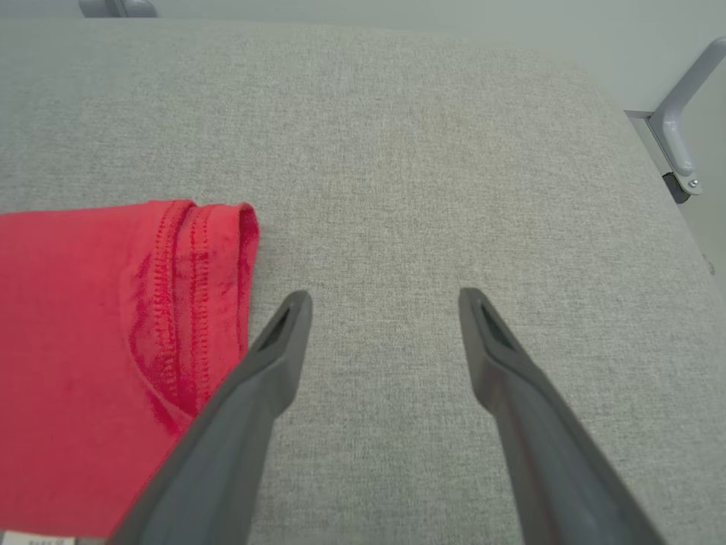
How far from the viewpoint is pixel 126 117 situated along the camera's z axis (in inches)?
8.45

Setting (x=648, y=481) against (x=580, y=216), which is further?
(x=580, y=216)

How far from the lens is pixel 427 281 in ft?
0.597

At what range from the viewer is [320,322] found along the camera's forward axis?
16.7 cm

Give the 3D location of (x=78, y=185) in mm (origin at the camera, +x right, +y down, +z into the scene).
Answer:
(-145, -45, 188)

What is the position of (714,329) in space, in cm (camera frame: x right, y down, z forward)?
(19.3, 3.1, 19.4)

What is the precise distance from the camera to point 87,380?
13.7cm

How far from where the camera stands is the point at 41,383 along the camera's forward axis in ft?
0.442

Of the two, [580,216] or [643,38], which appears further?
[643,38]

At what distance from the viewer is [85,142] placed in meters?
0.202

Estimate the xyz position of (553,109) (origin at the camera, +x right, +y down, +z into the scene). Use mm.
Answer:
(138, -118, 263)

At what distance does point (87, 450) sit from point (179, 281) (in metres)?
0.066

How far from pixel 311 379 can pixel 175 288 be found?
65mm

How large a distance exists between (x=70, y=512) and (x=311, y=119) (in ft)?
0.702

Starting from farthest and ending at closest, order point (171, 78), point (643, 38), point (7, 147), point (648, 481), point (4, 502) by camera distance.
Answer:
point (643, 38) → point (171, 78) → point (7, 147) → point (648, 481) → point (4, 502)

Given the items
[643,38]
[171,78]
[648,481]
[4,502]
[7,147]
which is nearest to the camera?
[4,502]

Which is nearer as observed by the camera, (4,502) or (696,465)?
(4,502)

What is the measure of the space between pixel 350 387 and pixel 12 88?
0.902ft

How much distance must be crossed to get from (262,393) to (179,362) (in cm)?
8.2

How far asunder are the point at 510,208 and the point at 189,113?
0.196 m

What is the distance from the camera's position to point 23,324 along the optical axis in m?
0.141

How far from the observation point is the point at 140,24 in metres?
0.276

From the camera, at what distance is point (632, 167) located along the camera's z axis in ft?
0.822
